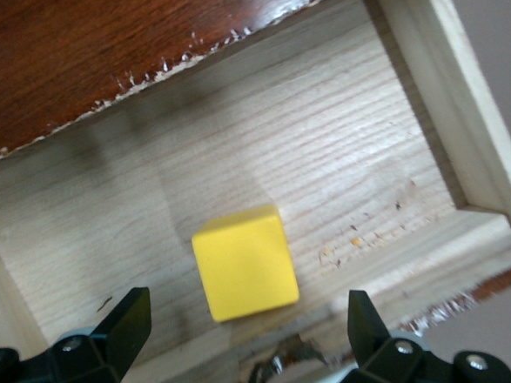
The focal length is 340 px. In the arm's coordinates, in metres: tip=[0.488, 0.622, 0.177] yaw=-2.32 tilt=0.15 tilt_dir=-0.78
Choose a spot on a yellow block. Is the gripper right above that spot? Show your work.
Yellow block: at (242, 254)
Where the gripper would land: (254, 288)
Gap right in the image ~ -0.006 m
Gap up in the image ~ 0.018 m
Image right, in the arm's axes = (cos(yaw), sin(yaw)) = (cos(-2.32), sin(-2.32)) = (-0.681, -0.732)
Image up, in the arm's axes = (-sin(yaw), cos(yaw)) = (0.732, -0.681)
Move = gap right * image right + gap up * image up = -0.006 * (-0.681, -0.732) + 0.018 * (0.732, -0.681) = (0.017, -0.008) m
Target = tip + move = (0.488, 0.622) + (0.017, -0.008) = (0.505, 0.614) m
Length of the move = sqrt(0.017**2 + (-0.008)**2) = 0.019 m
Lined up (within 0.02 m)? 0.019 < 0.02, so yes
